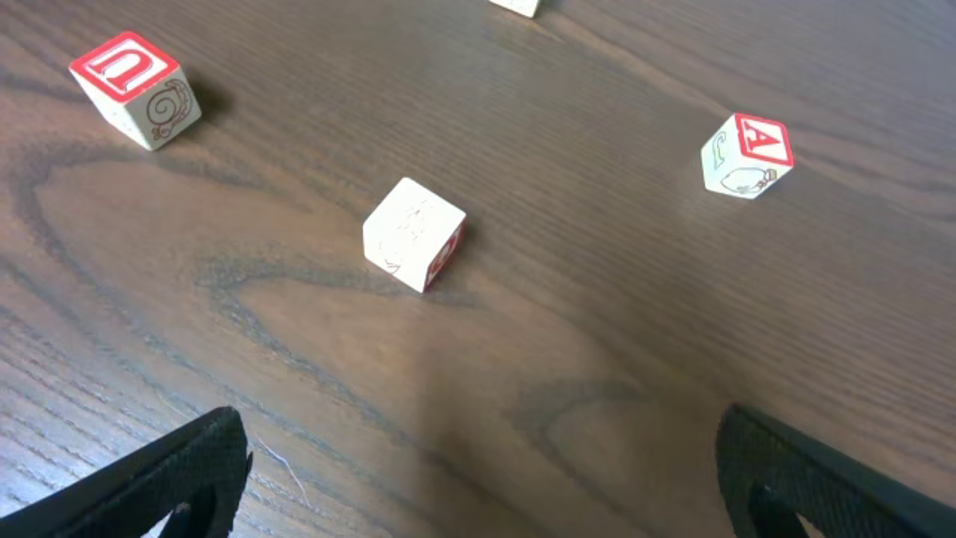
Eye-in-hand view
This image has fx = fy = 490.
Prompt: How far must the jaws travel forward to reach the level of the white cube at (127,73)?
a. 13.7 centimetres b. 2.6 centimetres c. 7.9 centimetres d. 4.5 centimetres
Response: a. 13.7 centimetres

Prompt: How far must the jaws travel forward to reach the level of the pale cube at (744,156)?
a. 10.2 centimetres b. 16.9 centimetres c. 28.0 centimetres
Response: b. 16.9 centimetres

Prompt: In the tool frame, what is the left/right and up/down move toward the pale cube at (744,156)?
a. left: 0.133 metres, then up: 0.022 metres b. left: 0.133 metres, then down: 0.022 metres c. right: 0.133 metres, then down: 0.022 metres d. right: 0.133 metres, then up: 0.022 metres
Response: d. right: 0.133 metres, then up: 0.022 metres

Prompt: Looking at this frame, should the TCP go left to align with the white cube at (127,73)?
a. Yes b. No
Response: a. Yes

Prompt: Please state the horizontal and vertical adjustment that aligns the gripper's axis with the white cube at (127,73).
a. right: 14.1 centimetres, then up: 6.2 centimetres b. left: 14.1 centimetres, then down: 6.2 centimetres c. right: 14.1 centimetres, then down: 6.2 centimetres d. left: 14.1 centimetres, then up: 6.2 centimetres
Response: d. left: 14.1 centimetres, then up: 6.2 centimetres

